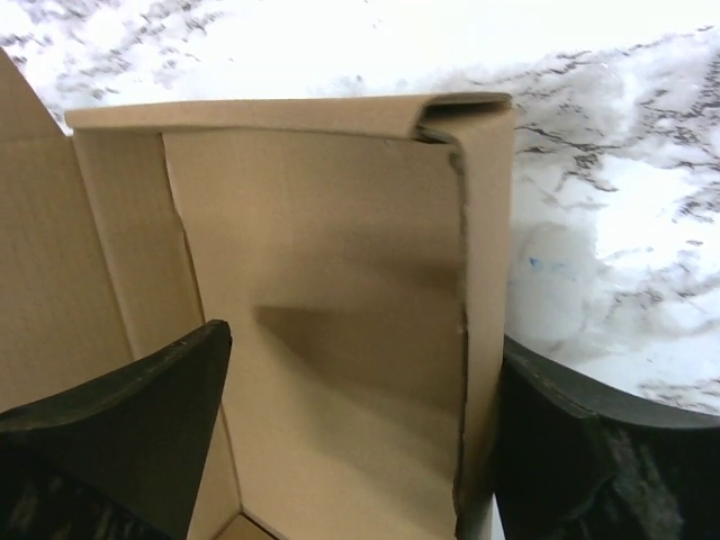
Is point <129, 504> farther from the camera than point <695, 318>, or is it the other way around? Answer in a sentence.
Measured from the camera, the farther of point <129, 504> and point <695, 318> is point <695, 318>.
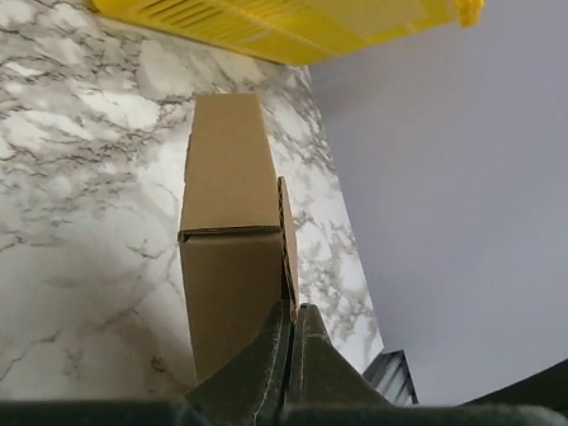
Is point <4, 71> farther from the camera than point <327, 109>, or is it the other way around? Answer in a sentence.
Measured from the camera, the farther of point <4, 71> and point <327, 109> is point <327, 109>.
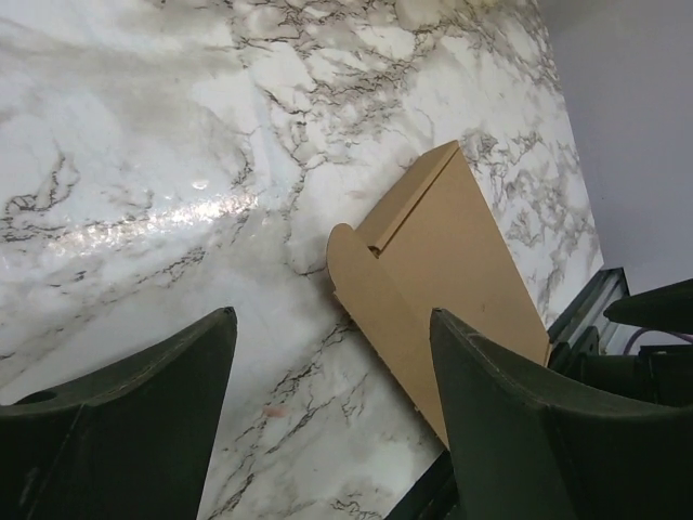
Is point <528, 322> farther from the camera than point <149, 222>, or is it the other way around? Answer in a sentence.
Measured from the camera, the farther of point <528, 322> and point <149, 222> is point <528, 322>.
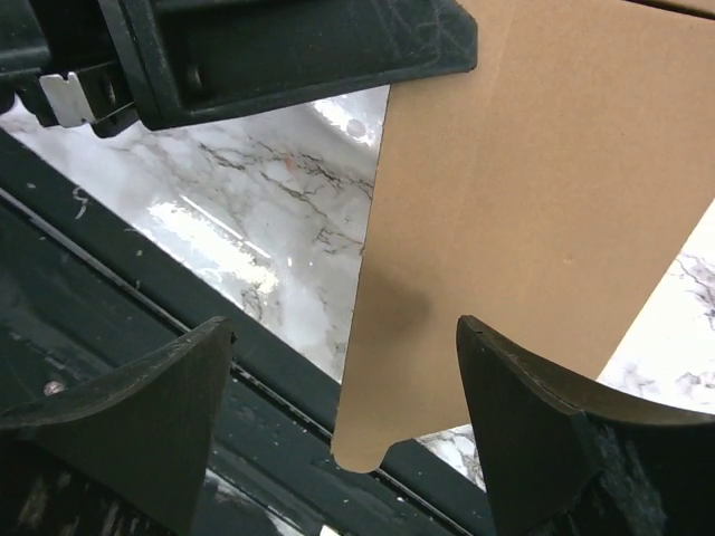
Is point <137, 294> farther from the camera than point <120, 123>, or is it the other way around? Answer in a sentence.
Measured from the camera, the farther of point <137, 294> and point <120, 123> is point <137, 294>.
